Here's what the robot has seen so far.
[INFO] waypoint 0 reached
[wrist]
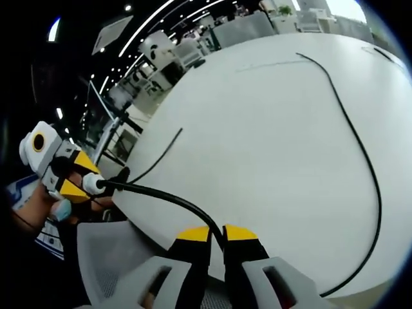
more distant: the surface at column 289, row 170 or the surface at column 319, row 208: the surface at column 289, row 170
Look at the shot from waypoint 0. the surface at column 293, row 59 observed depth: 309 mm
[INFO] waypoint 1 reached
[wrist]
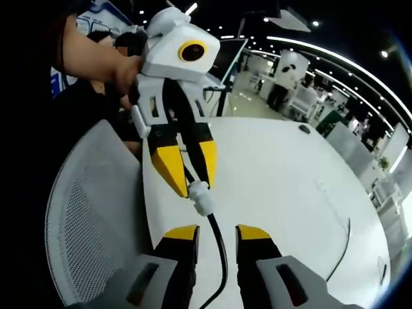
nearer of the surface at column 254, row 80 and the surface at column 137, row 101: the surface at column 137, row 101
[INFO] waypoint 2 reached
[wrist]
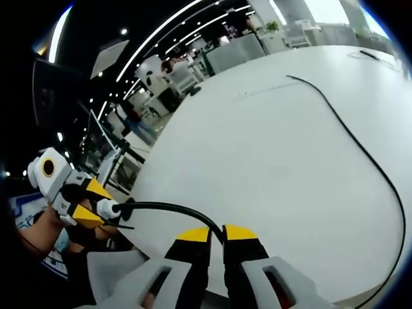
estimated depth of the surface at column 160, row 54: 4086 mm
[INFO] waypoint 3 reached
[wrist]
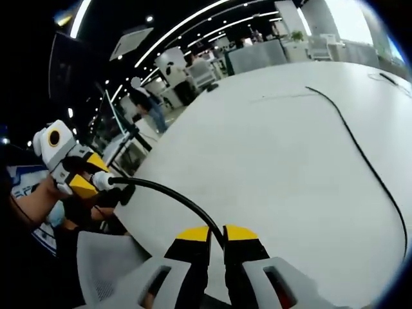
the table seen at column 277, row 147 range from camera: 279 mm
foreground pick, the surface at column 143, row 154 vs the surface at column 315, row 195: the surface at column 315, row 195
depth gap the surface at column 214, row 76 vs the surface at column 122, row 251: 2314 mm
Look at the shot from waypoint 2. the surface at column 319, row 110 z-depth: 242 mm
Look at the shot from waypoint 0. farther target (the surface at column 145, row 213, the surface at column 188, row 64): the surface at column 188, row 64
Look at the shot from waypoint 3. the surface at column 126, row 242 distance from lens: 275 mm
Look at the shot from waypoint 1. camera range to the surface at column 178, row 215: 269 mm
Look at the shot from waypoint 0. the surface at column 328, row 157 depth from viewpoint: 148 mm
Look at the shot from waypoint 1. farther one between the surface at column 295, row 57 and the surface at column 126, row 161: the surface at column 295, row 57
